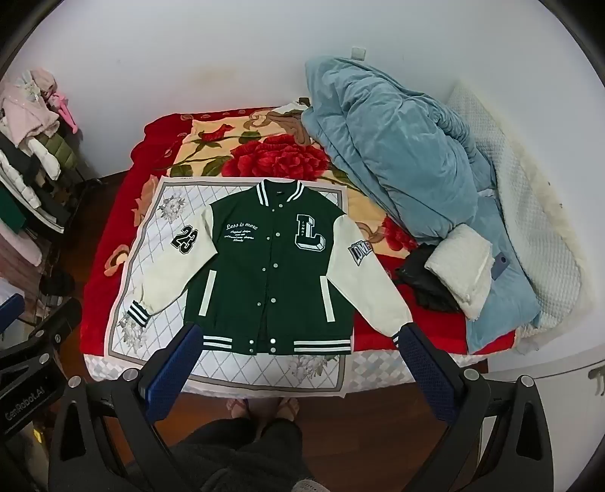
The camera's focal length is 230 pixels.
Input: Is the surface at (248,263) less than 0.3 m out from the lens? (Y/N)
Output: N.
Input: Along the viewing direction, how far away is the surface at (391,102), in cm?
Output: 66.8 cm.
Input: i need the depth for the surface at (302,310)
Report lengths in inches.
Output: 26.5 in.
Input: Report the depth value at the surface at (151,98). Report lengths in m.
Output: 0.952 m.
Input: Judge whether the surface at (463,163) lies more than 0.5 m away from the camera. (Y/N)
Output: Y.
